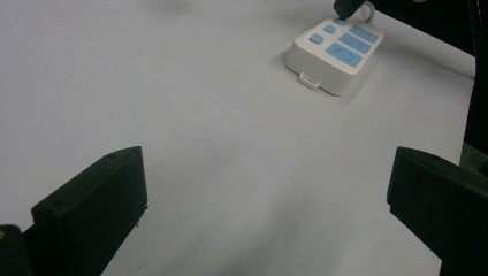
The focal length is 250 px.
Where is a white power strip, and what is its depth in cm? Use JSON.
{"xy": [330, 51], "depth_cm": 25.2}
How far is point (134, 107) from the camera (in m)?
0.18
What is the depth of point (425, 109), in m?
0.28
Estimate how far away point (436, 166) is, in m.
0.07
